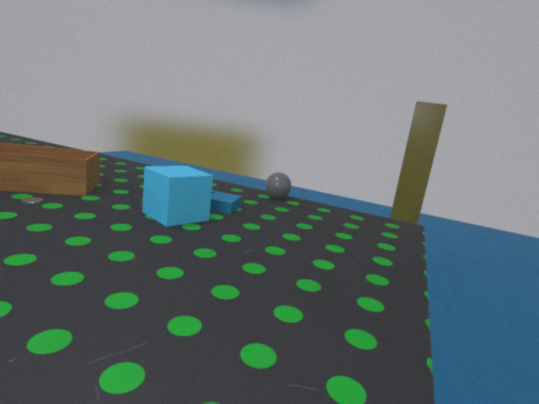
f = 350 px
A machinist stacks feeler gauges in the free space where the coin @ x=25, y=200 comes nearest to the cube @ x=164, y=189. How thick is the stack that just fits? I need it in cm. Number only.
11.2
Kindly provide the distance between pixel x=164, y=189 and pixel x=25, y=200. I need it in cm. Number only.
16.4
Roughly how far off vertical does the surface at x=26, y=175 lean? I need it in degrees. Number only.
0
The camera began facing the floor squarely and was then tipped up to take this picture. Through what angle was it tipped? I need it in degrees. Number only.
76
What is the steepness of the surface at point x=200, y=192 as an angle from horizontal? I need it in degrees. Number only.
90
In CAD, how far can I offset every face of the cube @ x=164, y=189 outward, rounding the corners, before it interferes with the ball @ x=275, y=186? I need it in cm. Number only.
14.9
